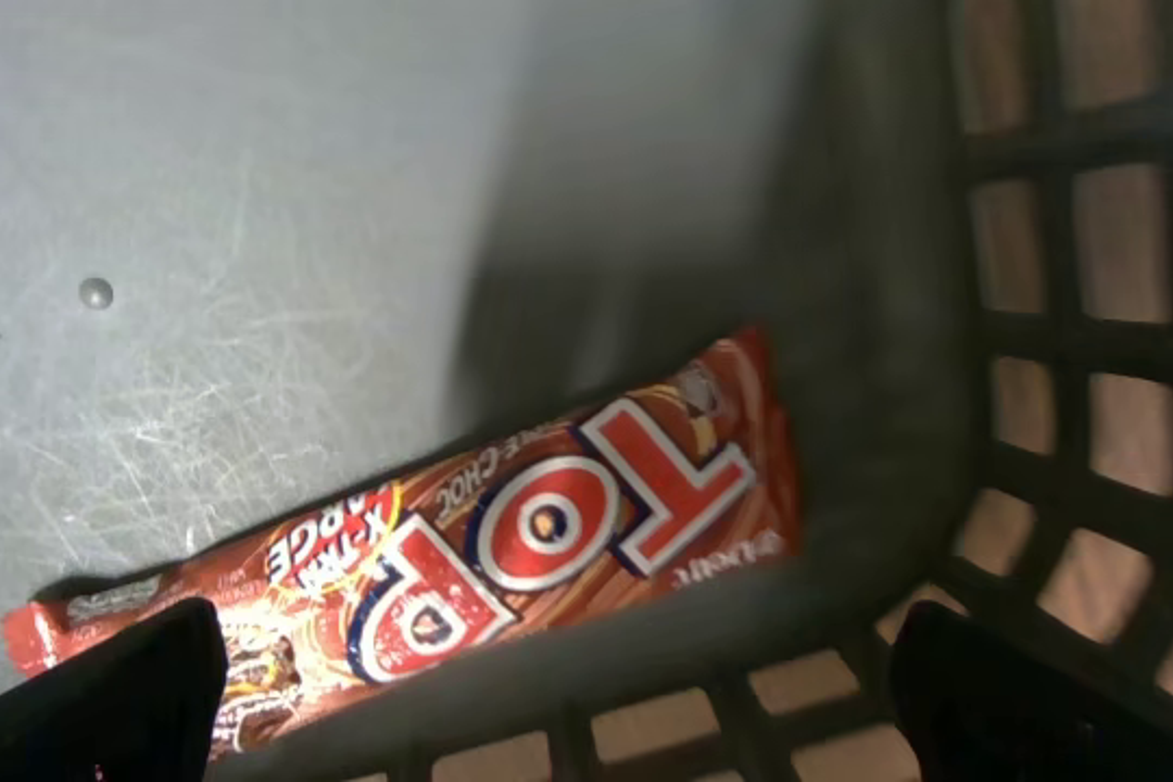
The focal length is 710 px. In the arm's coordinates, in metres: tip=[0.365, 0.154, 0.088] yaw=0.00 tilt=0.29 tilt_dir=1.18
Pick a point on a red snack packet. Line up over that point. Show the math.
Red snack packet: at (631, 498)
Going straight down, the gripper lands at: (517, 497)
Error right in the image: about 0.025 m
Error up in the image: about -0.001 m
Image right, in the arm's axes = (cos(yaw), sin(yaw)) = (cos(0.00), sin(0.00)) = (1.000, 0.000)
Image up, in the arm's axes = (-sin(yaw), cos(yaw)) = (0.000, 1.000)
Move = error right * image right + error up * image up = 0.025 * (1.000, 0.000) + (-0.001) * (0.000, 1.000) = (0.025, -0.001) m
Goal = tip + move = (0.365, 0.154) + (0.025, -0.001) = (0.390, 0.153) m
Length of the move = sqrt(0.025^2 + (-0.001)^2) = 0.025 m
Already lined up (within 0.02 m)? 0.025 >= 0.02, so no
